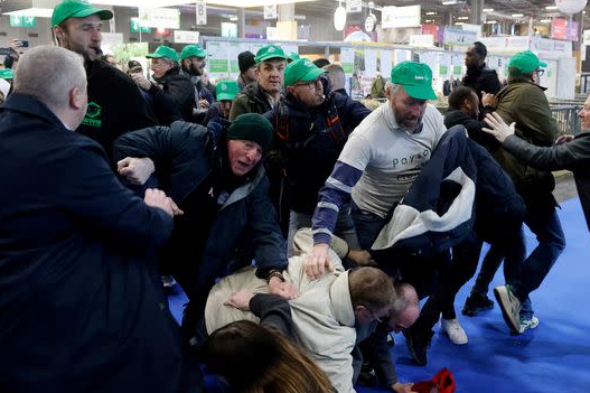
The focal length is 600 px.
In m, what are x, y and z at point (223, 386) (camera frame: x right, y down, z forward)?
(-0.26, 0.70, 2.24)

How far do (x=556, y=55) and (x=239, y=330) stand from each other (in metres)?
15.7

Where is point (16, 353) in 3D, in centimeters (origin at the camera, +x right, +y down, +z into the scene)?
(-78, 44, 176)

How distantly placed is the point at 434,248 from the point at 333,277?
69cm

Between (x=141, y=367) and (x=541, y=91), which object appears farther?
(x=541, y=91)

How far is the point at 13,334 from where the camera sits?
5.73 ft

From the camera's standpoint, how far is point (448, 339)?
4.15m

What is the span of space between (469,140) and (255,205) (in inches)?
51.4

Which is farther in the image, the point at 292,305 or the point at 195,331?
the point at 195,331

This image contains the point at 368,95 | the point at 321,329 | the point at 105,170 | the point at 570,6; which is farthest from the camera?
the point at 570,6

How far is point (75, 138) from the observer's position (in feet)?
5.73

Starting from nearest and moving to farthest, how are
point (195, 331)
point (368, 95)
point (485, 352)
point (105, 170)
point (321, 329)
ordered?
point (105, 170) < point (321, 329) < point (195, 331) < point (485, 352) < point (368, 95)

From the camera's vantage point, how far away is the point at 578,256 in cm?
594

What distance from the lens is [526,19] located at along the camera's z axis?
39.9m

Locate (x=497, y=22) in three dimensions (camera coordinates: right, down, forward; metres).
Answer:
(12.45, -10.67, 35.66)

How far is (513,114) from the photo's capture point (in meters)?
4.13

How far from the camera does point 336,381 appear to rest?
2493 mm

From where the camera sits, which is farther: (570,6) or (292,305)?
(570,6)

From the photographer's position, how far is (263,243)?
2940mm

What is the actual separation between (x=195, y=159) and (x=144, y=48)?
13.0 metres

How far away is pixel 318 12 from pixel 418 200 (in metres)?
37.4

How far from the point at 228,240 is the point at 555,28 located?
24692mm

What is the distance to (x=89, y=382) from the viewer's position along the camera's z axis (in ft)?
5.89
